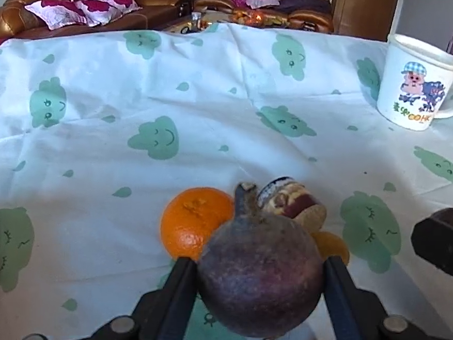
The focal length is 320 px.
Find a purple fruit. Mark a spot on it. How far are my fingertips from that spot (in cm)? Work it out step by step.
Where the fingertips would meet: at (258, 266), depth ≈ 13.1 cm
Purple fruit: at (261, 265), depth ≈ 9.8 cm
Forward = object depth - fingertip depth = 9.8 - 13.1 = -3.3 cm
Right of the fingertips ≈ 0.1 cm
Down from the fingertips ≈ -0.9 cm
Distance = √(forward² + right² + down²) = √((-3.3)² + 0.1² + (-0.9)²) = 3.4 cm
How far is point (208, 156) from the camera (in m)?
0.247
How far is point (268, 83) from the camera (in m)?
0.356
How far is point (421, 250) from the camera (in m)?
0.126
